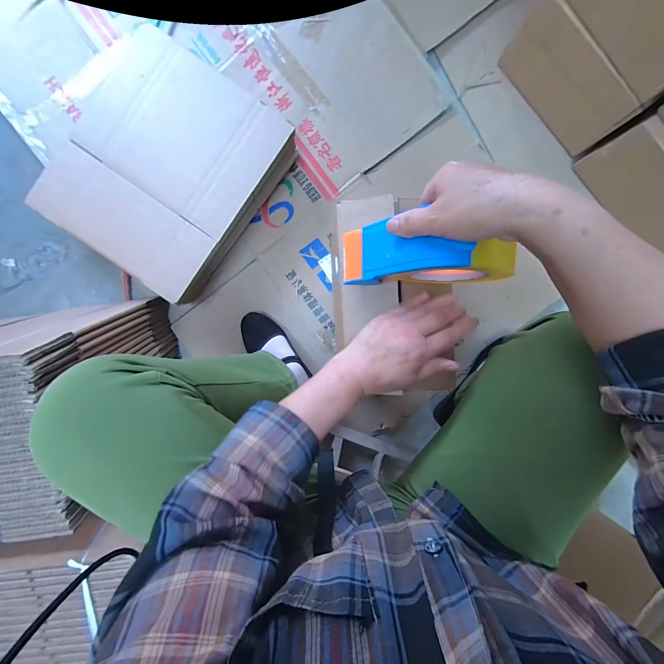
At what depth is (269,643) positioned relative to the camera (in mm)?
159

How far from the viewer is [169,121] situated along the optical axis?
55.1cm

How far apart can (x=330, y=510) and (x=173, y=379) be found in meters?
0.23

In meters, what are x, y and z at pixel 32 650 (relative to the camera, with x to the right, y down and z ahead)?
(-0.361, 0.384, 0.369)

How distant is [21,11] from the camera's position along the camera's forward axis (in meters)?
0.65

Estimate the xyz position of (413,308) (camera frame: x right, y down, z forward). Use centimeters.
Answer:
(9.1, -2.6, 34.4)

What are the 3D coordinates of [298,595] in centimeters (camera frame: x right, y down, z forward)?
(-1.9, 15.5, 18.0)

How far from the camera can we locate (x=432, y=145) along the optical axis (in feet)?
2.12

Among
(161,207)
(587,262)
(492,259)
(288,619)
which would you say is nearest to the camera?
(288,619)

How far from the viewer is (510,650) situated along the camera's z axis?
146 millimetres

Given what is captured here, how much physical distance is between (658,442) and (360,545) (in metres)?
0.21

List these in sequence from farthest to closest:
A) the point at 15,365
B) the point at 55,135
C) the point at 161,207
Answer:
the point at 55,135 > the point at 161,207 > the point at 15,365

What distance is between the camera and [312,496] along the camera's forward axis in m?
0.39

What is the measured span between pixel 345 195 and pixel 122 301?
53.8 centimetres

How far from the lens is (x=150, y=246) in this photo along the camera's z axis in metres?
0.56

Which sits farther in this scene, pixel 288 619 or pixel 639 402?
pixel 639 402

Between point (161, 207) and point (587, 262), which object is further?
point (161, 207)

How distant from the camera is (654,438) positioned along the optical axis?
0.20 meters

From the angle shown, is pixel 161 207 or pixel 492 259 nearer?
pixel 492 259

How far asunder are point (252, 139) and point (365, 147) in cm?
23.4

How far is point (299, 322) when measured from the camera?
0.67 meters

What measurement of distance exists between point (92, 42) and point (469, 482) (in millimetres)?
1069

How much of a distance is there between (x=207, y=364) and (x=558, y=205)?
15.80 inches
